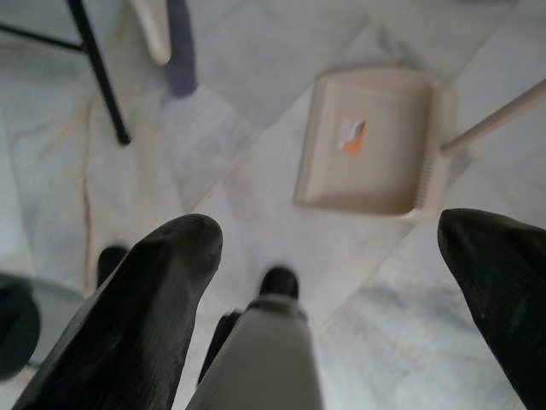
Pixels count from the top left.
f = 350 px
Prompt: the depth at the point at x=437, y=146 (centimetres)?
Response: 54.7

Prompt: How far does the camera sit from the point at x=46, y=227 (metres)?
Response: 0.662

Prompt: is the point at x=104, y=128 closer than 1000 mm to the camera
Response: Yes.

